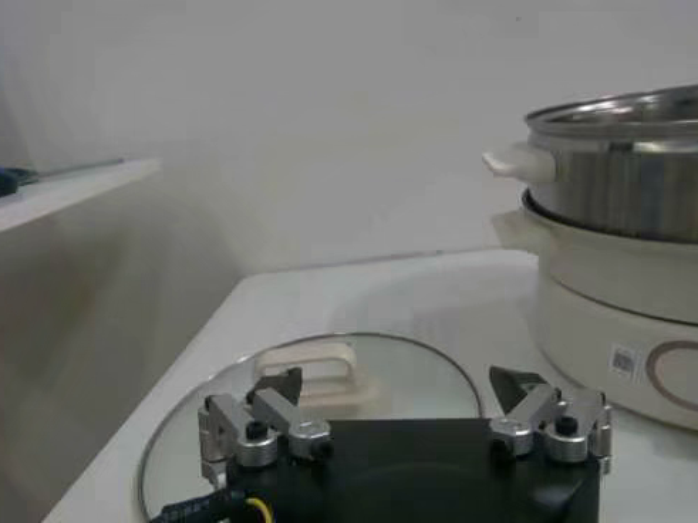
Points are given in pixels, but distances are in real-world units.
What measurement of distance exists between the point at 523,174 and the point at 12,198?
451 mm

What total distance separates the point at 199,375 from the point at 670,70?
0.72 meters

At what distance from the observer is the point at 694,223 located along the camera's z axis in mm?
262

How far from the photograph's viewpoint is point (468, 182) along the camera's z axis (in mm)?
695

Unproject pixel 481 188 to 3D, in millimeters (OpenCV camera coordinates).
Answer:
(200, -110, 696)

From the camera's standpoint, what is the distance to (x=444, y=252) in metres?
0.74

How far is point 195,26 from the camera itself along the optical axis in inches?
25.93

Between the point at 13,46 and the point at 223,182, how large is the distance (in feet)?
1.14

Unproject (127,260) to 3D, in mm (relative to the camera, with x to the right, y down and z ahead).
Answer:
(-367, -1, 792)

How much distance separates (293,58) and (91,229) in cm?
42.9

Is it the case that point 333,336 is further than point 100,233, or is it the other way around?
point 100,233

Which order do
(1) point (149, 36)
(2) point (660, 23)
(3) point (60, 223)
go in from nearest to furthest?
(2) point (660, 23) < (1) point (149, 36) < (3) point (60, 223)

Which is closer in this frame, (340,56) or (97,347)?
(340,56)

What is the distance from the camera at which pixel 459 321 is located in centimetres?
52.9

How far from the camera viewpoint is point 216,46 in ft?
2.18

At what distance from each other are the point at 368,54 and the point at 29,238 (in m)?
0.62

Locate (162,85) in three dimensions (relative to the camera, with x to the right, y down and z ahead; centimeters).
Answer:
(-26.9, -25.4, 69.1)

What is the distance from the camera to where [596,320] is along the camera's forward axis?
0.34 m

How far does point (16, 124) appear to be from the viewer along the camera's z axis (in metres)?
0.73

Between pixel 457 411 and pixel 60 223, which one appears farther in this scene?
pixel 60 223

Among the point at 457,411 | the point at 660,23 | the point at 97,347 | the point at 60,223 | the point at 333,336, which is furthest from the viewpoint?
the point at 97,347

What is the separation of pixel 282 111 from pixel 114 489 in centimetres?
51.4

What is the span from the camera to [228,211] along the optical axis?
0.75 metres
